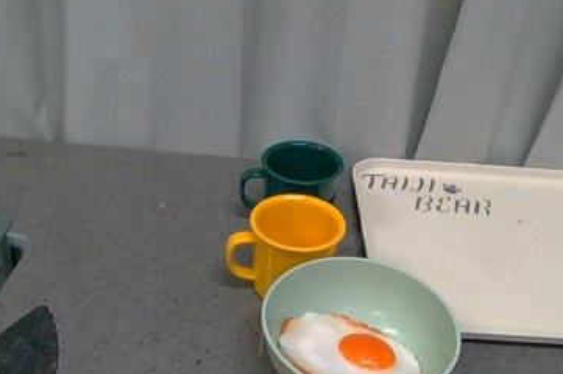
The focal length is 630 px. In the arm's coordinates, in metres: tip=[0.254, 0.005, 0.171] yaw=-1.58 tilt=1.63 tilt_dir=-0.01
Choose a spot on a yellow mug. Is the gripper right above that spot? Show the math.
Yellow mug: at (298, 229)
Spot straight below the gripper: below the picture
Gap right in the picture ≈ 0.032 m
Gap up in the picture ≈ 0.380 m
Picture right, in the arm's axes = (cos(yaw), sin(yaw)) = (cos(-1.58), sin(-1.58)) = (-0.009, -1.000)
Picture up, in the arm's axes = (-sin(yaw), cos(yaw)) = (1.000, -0.009)
Move = gap right × picture right + gap up × picture up = 0.032 × (-0.009, -1.000) + 0.380 × (1.000, -0.009) = (0.380, -0.035) m
Goal = tip + move = (0.254, 0.005) + (0.380, -0.035) = (0.634, -0.030) m
Length of the move = √(0.380² + (-0.035)²) = 0.382 m
Lined up (within 0.02 m)? 0.382 ≥ 0.02, so no
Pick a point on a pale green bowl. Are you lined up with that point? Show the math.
Pale green bowl: at (368, 292)
Spot straight below the gripper: below the picture
Gap right in the picture ≈ 0.082 m
Gap up in the picture ≈ 0.314 m
Picture right, in the arm's axes = (cos(yaw), sin(yaw)) = (cos(-1.58), sin(-1.58)) = (-0.009, -1.000)
Picture up, in the arm's axes = (-sin(yaw), cos(yaw)) = (1.000, -0.009)
Move = gap right × picture right + gap up × picture up = 0.082 × (-0.009, -1.000) + 0.314 × (1.000, -0.009) = (0.313, -0.085) m
Goal = tip + move = (0.254, 0.005) + (0.313, -0.085) = (0.567, -0.080) m
Length of the move = √(0.313² + (-0.085)²) = 0.324 m
Lined up (within 0.02 m)? 0.324 ≥ 0.02, so no
